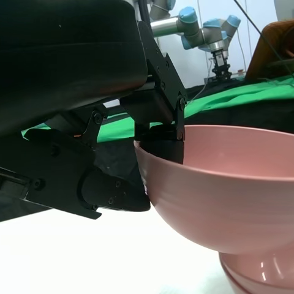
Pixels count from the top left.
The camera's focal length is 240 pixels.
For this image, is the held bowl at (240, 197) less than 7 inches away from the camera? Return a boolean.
true
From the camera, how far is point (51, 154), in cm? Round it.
9 centimeters
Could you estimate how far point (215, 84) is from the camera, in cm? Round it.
120 centimeters
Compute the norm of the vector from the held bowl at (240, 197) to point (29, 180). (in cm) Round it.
8 centimeters
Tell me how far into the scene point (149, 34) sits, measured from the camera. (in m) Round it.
0.10 meters
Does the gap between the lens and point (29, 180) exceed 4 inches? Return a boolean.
false
